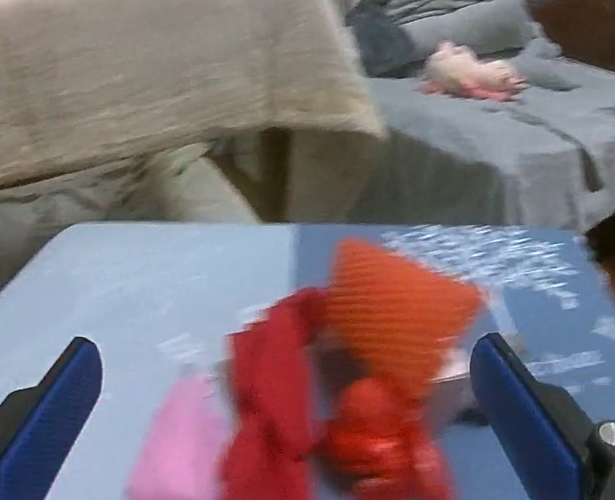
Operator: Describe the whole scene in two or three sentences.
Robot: A blurry view between two dark blue gripper fingers shows a pale and darker blue surface with a few soft-looking red, orange and pink items on it. Behind it, a beige cloth hangs down on the left. On the right in the background is what looks like a bed with grey covers and a pink, plush-looking thing lying on top.
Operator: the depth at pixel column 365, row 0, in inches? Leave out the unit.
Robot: 69.1
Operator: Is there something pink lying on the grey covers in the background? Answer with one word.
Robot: Yes
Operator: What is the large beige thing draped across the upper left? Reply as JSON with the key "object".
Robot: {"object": "cloth"}
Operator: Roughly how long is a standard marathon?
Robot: About 42 kilometres
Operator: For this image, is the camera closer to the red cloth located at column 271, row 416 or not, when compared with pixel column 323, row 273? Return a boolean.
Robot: true
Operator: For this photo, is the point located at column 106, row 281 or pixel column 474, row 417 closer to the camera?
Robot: pixel column 474, row 417
